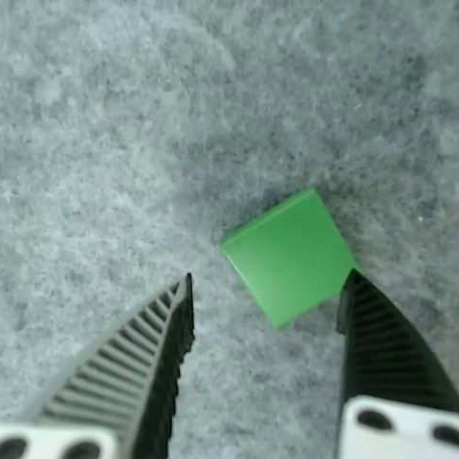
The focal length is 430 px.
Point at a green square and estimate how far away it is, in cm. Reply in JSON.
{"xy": [291, 255], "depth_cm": 14.0}
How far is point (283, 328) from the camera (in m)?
0.157
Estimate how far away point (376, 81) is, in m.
0.137
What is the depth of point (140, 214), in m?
0.144
